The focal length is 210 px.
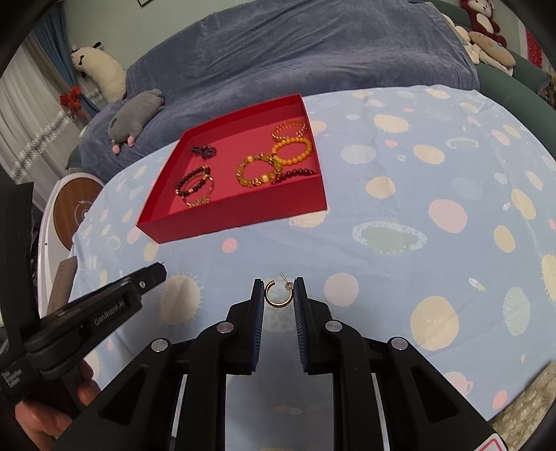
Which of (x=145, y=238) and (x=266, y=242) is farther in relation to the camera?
(x=145, y=238)

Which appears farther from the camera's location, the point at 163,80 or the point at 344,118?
the point at 163,80

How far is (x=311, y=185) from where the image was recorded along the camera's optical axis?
0.195m

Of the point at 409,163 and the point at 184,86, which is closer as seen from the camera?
the point at 409,163

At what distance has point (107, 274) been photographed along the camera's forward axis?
28.5cm

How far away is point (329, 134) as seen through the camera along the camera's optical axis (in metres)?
0.306

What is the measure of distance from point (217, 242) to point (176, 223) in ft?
0.185

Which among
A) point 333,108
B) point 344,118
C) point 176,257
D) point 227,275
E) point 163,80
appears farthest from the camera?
point 163,80

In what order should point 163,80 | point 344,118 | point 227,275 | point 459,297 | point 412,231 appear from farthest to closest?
point 163,80 > point 344,118 > point 227,275 > point 412,231 > point 459,297

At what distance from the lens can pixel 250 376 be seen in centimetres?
15.2

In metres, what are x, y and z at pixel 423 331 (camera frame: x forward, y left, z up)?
(0.131, -0.115, -0.079)

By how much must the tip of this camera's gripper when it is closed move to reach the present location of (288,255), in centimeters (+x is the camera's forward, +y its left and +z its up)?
(7.9, -0.8, 1.5)

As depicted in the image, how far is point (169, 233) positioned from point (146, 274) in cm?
12.0

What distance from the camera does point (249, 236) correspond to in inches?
9.29

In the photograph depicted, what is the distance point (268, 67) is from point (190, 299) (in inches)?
43.05

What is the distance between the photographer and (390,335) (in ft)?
0.457

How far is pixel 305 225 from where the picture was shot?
0.222m

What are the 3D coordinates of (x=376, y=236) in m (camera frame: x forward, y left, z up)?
(0.191, -0.093, -0.002)

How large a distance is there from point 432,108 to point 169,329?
1.811 ft

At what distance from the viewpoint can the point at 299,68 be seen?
72.1 centimetres

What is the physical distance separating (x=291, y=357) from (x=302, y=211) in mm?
143

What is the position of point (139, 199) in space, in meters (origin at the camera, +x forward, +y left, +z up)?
(0.381, 0.295, 0.071)

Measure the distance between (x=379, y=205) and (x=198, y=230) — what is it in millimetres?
211

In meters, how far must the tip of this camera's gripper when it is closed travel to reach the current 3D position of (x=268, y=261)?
0.084

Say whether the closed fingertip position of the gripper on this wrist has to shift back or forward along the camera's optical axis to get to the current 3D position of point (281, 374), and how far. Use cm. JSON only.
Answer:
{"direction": "forward", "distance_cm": 1.9}

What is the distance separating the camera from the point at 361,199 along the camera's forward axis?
0.721ft

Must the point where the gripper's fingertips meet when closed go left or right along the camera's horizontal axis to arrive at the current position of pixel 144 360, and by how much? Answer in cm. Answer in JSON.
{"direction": "left", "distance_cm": 4.6}
